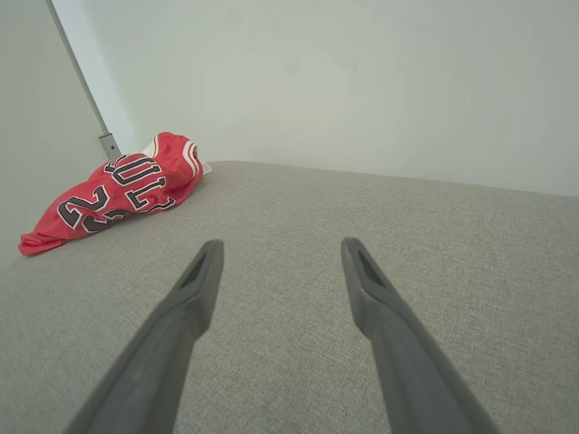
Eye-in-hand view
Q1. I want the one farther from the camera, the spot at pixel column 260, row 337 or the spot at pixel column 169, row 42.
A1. the spot at pixel column 169, row 42

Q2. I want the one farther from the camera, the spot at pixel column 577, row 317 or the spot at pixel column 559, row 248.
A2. the spot at pixel column 559, row 248

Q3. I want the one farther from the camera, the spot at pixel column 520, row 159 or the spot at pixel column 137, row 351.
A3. the spot at pixel column 520, row 159

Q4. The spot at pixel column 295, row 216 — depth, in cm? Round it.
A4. ~33 cm

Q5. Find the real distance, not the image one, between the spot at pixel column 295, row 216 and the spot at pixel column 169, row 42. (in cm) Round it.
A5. ~70 cm

